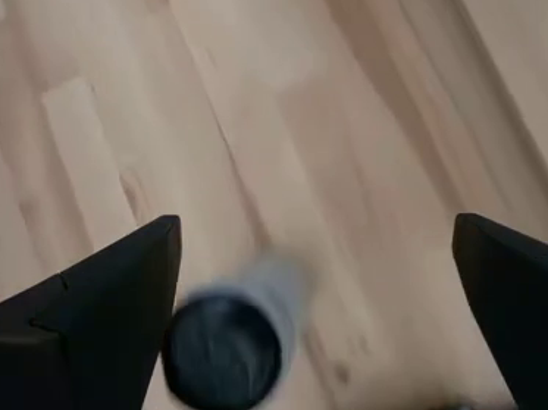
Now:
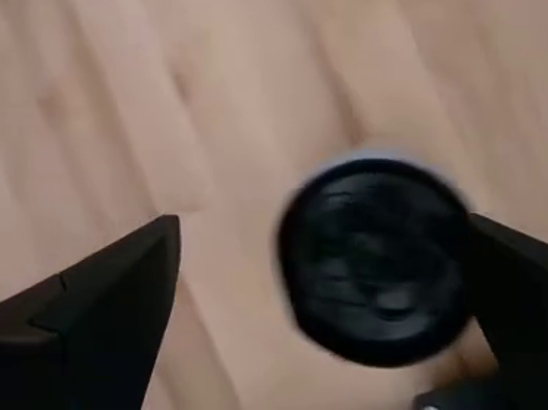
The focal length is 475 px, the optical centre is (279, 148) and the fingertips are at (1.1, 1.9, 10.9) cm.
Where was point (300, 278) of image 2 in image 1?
[177, 360]
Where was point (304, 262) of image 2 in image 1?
[183, 348]
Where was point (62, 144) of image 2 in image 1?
[34, 240]
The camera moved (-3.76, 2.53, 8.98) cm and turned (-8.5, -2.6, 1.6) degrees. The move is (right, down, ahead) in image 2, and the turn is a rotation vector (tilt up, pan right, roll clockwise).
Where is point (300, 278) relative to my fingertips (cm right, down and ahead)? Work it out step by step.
Same point in image 1: (177, 360)
Lens distortion: small
Corrected for the turn = (177, 360) rotated by (8.5, 2.6, -1.6) degrees = (209, 281)
Parallax in x = 209 - 300 = -91 px
Pixels from centre = 209 - 279 = -70 px
Depth = (focal length * move right - pixels from centre * move ahead) / parallax = (475 * (-3.76) - (-70) * 8.98) / (-91) = (-1786 - (-628.6)) / (-91) = -1157.4 / (-91) = 12.7 cm
Right of the camera = (x - centre x) * depth / focal length = (300 - 279) * 12.7 / 475 = 0.6 cm
Down from the camera = (y - centre y) * depth / focal length = (278 - 148) * 12.7 / 475 = 3.5 cm
Offset = (right, down, depth) - fingertips = (0.6, 3.5, 12.7) - (1.1, 1.9, 10.9) = (-0.5, 1.6, 1.8) cm
Would closing now pinch that exact spot? no
